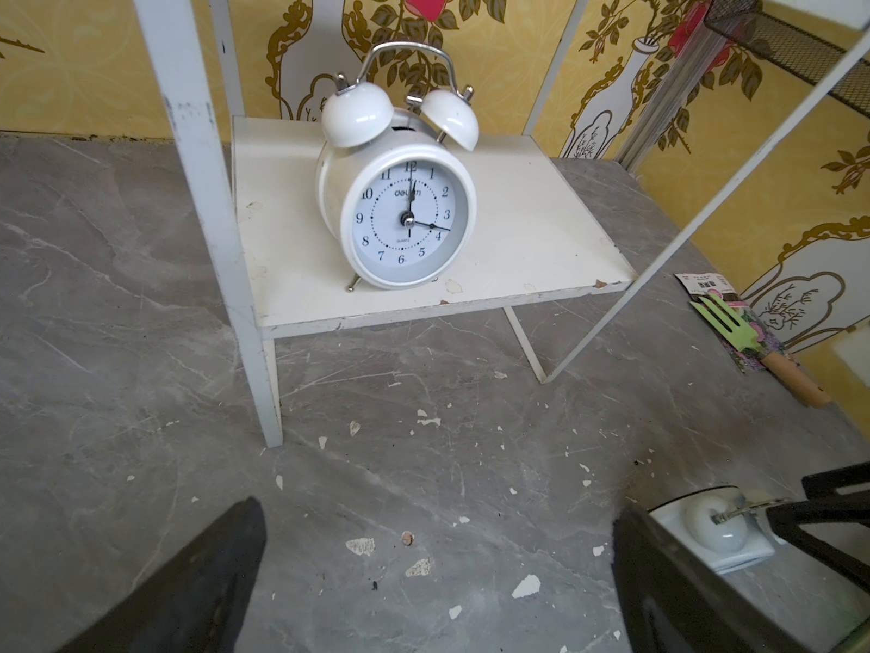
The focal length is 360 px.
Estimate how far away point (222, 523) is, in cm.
8.2
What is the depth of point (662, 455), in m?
0.395
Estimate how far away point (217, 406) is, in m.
0.318
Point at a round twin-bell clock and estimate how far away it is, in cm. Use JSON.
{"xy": [396, 186], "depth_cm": 18.1}
